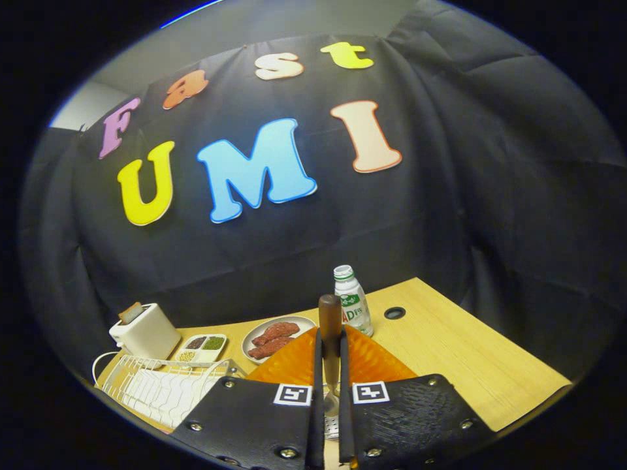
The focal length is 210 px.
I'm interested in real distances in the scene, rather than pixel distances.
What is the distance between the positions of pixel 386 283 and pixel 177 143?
0.97 m

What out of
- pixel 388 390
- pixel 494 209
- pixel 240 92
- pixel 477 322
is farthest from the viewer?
pixel 240 92

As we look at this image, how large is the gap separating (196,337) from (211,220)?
451 mm

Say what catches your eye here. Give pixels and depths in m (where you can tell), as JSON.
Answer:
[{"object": "table", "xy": [470, 352], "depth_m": 0.244}, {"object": "white dish", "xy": [248, 345], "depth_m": 0.466}, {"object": "toaster", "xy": [145, 331]}, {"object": "small bottle", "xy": [351, 301], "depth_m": 0.382}, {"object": "dish rack", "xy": [160, 388]}, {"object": "little tray", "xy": [202, 346], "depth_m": 0.488}]

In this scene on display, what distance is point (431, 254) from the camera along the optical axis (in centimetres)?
66.7

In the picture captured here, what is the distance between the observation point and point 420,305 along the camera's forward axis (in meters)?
0.46

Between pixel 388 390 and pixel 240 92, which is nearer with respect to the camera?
pixel 388 390

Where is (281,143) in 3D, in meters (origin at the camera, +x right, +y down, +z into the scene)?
(-0.109, -0.343, 0.641)

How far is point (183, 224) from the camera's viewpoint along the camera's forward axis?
65.4 cm

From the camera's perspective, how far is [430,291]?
0.50m

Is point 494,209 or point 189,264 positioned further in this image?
point 189,264

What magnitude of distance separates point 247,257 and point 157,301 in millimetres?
491

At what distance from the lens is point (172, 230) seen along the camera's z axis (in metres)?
0.65

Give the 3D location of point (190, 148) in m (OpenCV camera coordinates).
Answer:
(-0.457, -0.364, 0.630)

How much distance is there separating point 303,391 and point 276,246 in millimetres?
620

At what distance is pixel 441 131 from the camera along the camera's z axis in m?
0.57

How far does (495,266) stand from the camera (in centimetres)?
50.0

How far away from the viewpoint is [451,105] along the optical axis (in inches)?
19.60
